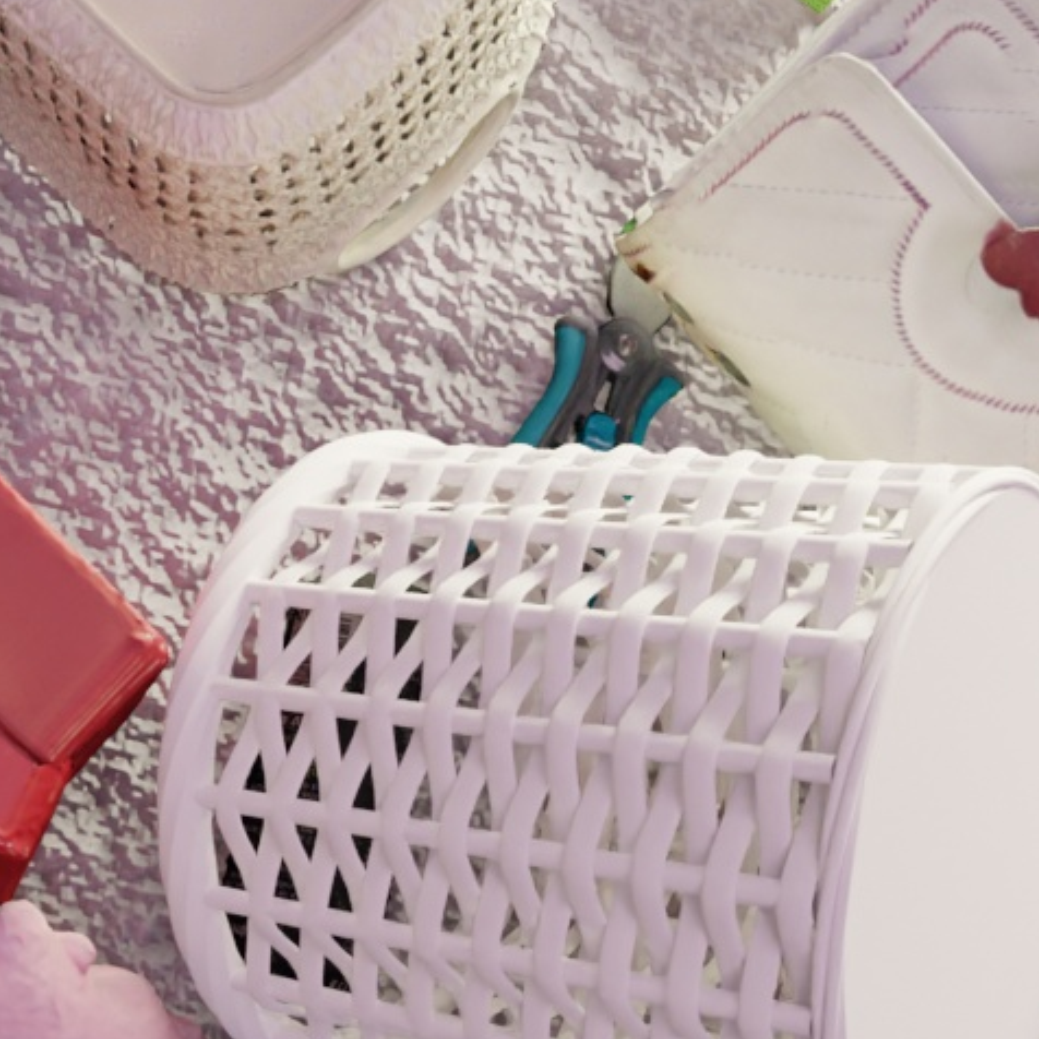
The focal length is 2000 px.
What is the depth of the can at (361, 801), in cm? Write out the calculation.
Opposite edges: (415, 584), (325, 987)
Real size ≈ 13.0 cm
Size in the image = √((415 − 325)² + (987 − 584)²) = 413 px
Distance = focal length × real size ÷ size in the image = 2000 × 13.0 ÷ 413 = 63.0 cm
